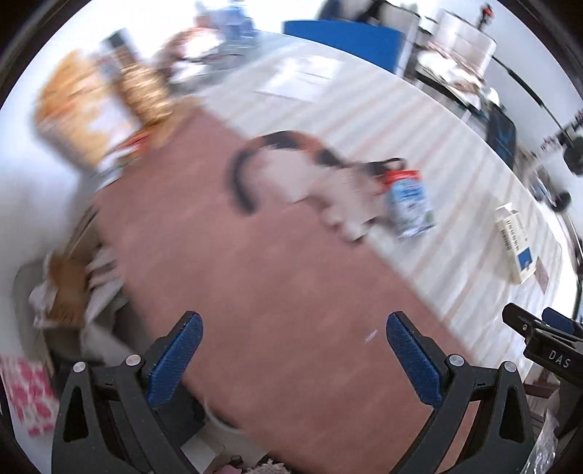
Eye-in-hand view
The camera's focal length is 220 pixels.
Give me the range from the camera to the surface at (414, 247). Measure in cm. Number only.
30.7

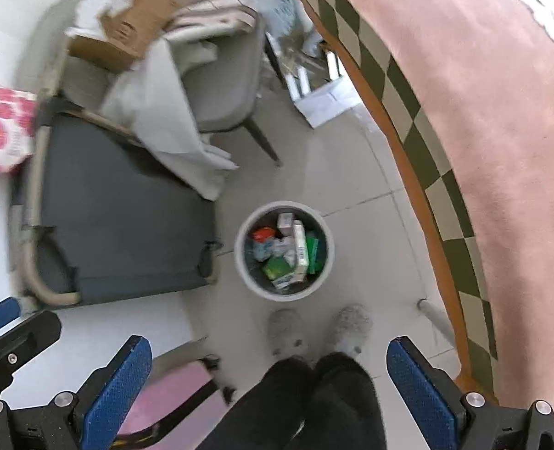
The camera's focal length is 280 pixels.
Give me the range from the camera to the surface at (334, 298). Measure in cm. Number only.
89.2

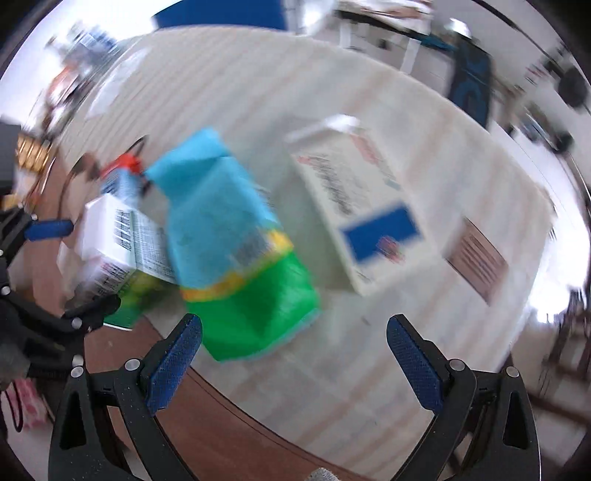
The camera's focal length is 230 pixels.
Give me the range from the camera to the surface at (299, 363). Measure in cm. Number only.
19.6

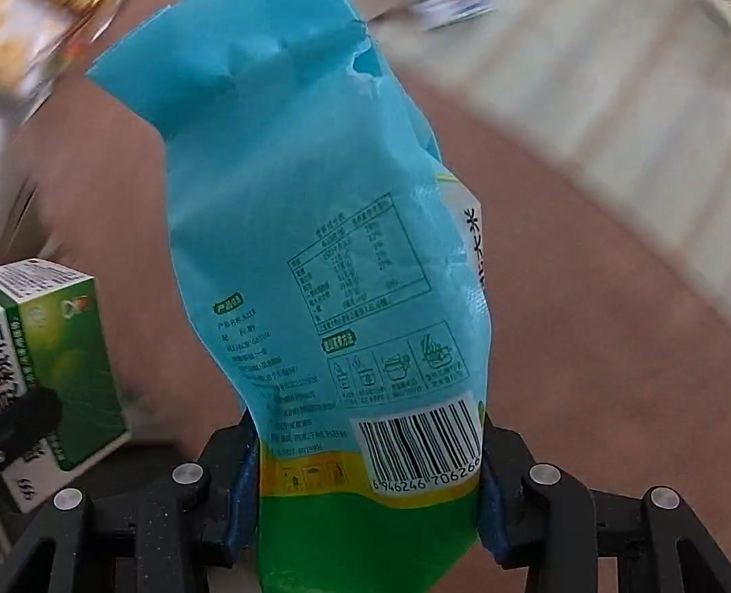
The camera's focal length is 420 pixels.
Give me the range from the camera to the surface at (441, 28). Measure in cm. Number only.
26.3

